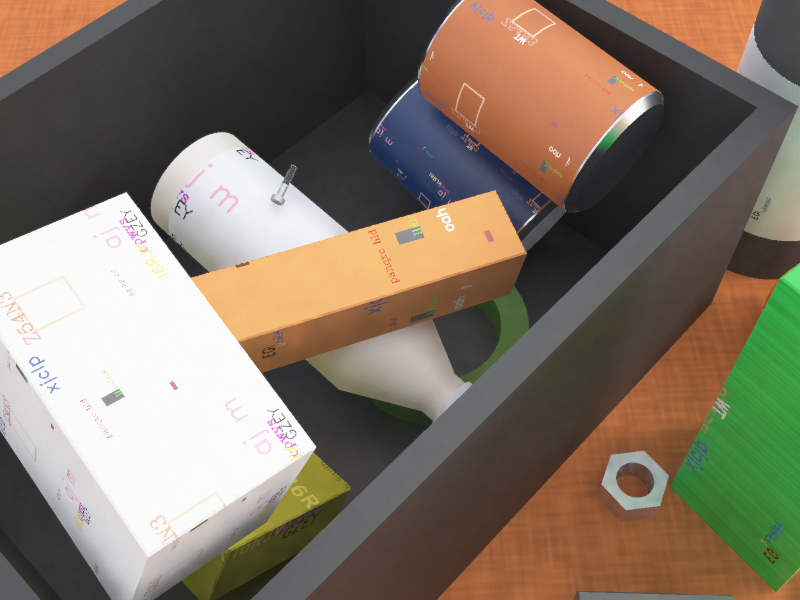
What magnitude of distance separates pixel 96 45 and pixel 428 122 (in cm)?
18.1

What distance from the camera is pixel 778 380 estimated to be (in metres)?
0.409

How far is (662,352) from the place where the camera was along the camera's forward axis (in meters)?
0.579

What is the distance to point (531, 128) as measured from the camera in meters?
0.474

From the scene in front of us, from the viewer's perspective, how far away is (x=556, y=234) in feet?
2.088

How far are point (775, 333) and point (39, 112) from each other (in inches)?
14.51

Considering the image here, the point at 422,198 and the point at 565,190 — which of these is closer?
the point at 565,190

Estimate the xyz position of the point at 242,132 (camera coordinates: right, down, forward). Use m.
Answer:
(-0.102, -0.108, 0.633)

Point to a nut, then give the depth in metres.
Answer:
(643,472), 0.536 metres

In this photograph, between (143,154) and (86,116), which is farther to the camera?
(143,154)

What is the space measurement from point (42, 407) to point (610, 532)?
1.056ft

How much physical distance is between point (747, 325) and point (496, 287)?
0.197 m

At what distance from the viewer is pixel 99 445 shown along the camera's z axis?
1.036ft

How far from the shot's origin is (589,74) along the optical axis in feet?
1.537

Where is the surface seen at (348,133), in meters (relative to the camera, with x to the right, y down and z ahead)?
(-0.036, -0.117, 0.690)

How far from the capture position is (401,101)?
1.815 ft

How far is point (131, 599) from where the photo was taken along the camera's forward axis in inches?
13.72

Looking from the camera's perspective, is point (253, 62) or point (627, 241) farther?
point (253, 62)

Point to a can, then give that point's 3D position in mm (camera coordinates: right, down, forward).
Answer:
(539, 97), at (67, -97, 470)
